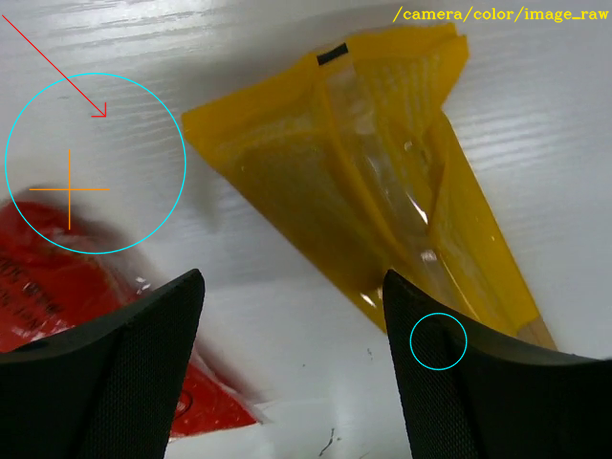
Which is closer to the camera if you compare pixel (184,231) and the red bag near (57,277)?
The red bag near (57,277)
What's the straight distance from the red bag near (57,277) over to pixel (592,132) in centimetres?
Roughly 21.5 centimeters
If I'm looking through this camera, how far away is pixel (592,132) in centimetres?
Roughly 15.1 centimeters
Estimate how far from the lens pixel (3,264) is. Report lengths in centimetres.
Roughly 12.5 centimeters
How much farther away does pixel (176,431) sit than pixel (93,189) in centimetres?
Roughly 4.9 centimeters
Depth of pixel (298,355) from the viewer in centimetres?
Roughly 21.6 centimeters
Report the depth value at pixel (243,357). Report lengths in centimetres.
Roughly 21.3 centimeters
